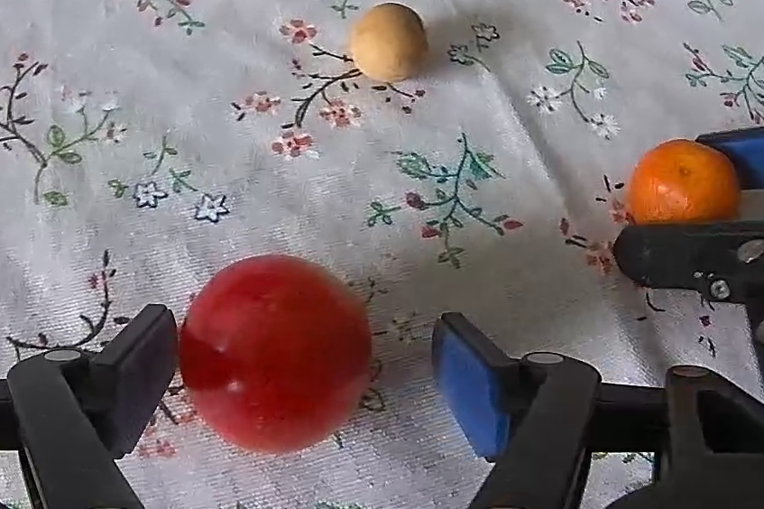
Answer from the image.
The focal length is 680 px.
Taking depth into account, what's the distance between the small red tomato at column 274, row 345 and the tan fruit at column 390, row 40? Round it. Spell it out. Eleven centimetres.
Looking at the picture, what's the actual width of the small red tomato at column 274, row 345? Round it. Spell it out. Four centimetres.
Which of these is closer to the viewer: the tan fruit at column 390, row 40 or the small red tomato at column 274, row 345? The small red tomato.
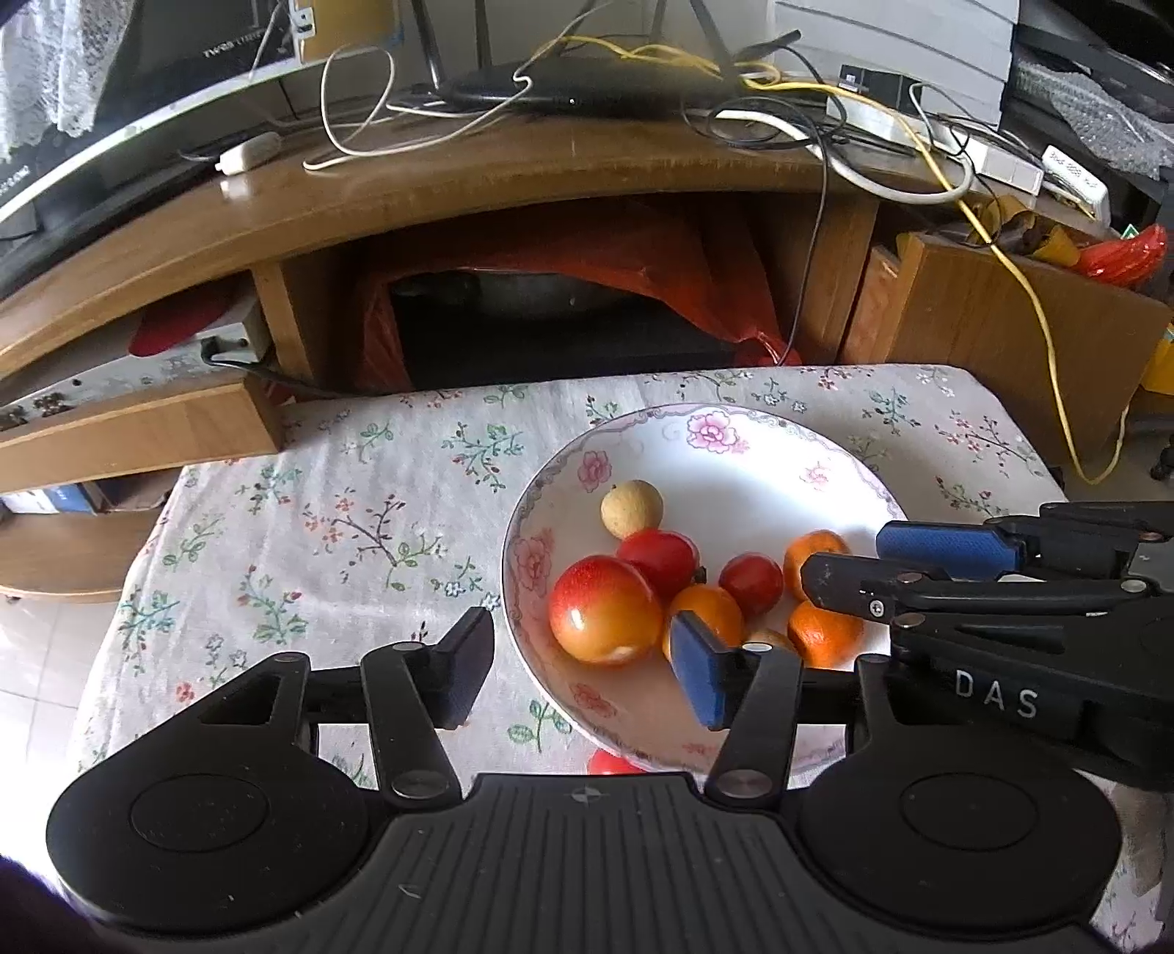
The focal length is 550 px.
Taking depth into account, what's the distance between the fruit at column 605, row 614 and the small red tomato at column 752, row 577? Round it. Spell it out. Seven centimetres.
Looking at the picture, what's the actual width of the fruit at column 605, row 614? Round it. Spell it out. Four centimetres.
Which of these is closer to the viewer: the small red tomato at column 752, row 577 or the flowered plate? The small red tomato.
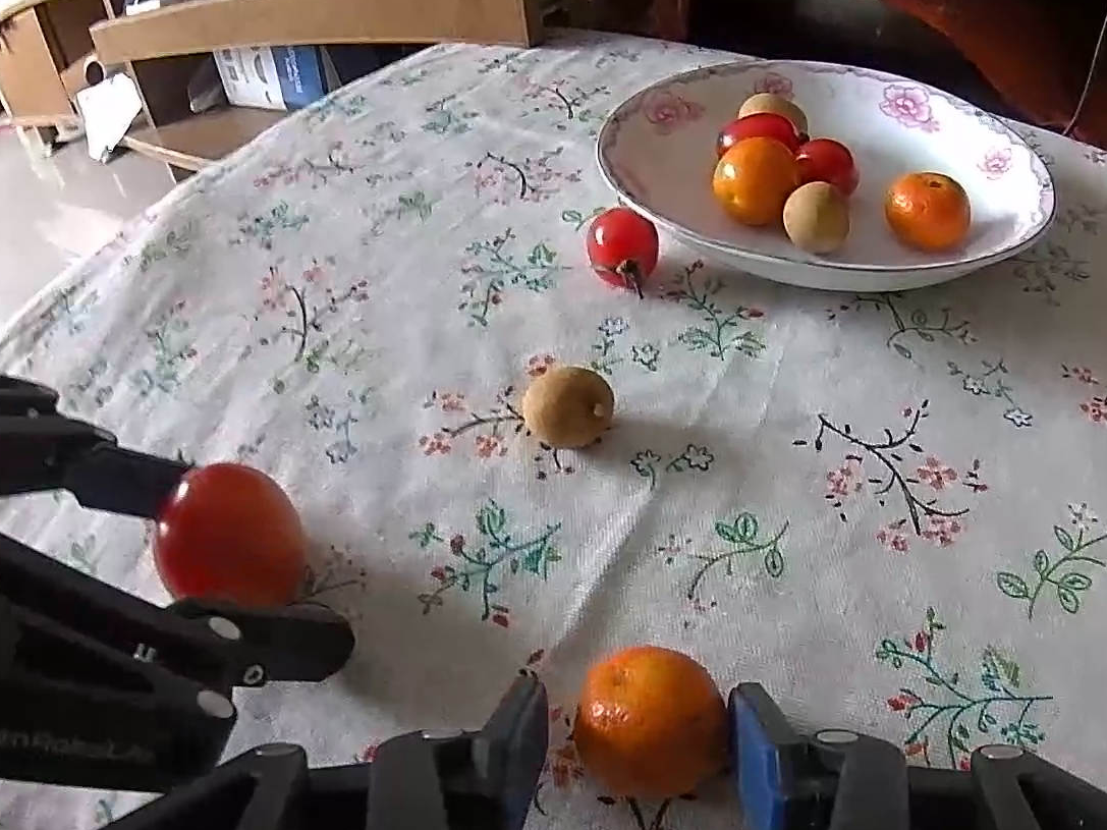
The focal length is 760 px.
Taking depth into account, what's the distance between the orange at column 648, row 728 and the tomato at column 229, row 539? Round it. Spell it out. Twelve centimetres.
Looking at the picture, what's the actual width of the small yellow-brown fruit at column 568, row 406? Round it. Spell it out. Three centimetres.
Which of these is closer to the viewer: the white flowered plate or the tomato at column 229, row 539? The tomato.
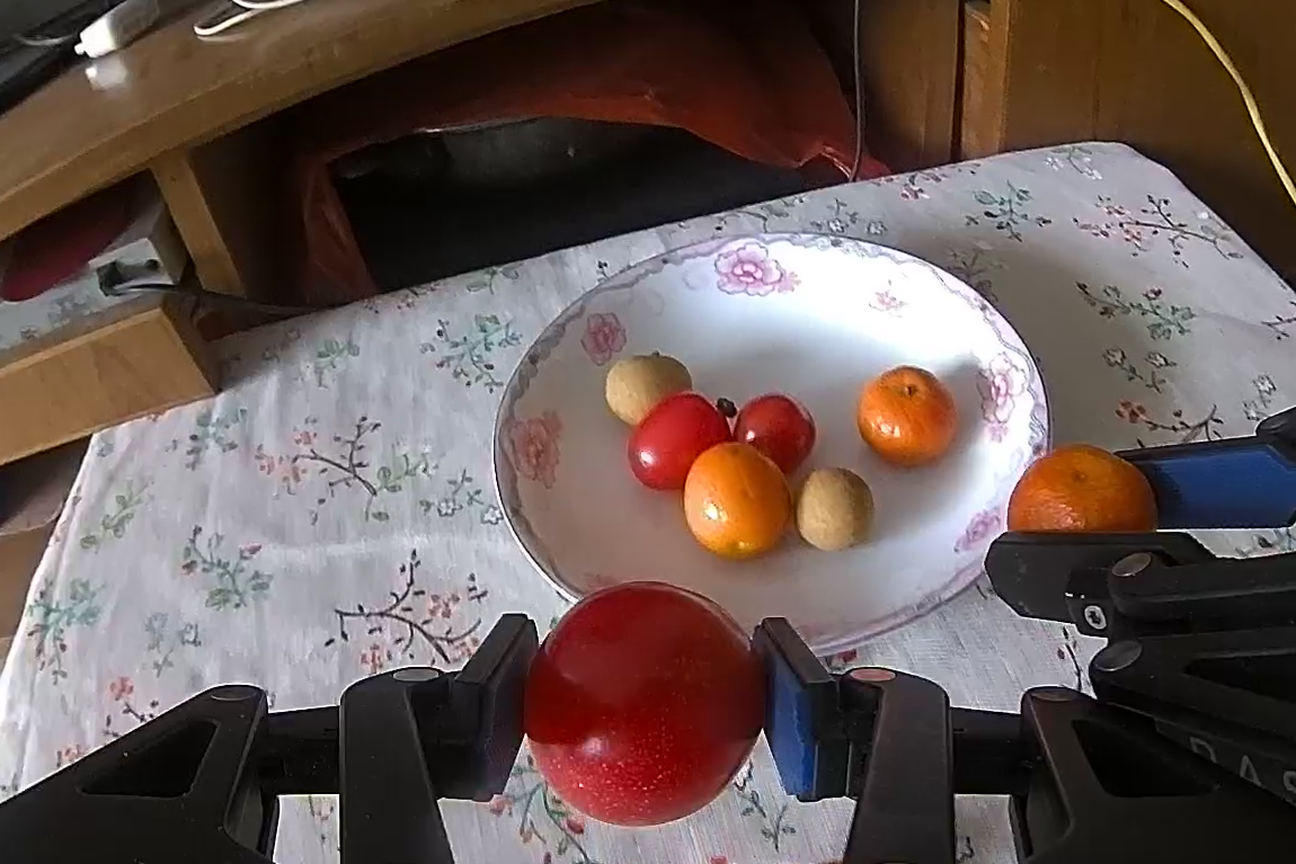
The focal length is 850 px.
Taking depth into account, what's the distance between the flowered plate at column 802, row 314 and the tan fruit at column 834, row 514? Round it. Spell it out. Eleven centimetres.
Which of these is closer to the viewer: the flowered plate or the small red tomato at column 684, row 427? The small red tomato.
